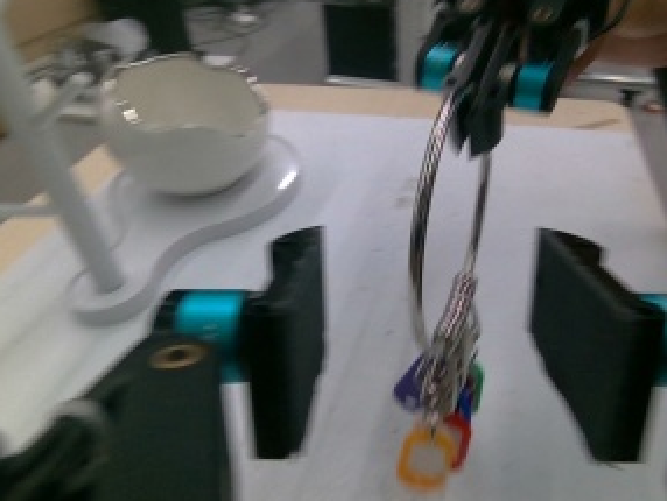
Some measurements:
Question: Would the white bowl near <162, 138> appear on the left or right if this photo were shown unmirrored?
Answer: left

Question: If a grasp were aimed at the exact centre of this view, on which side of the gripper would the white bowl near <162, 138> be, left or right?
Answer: left

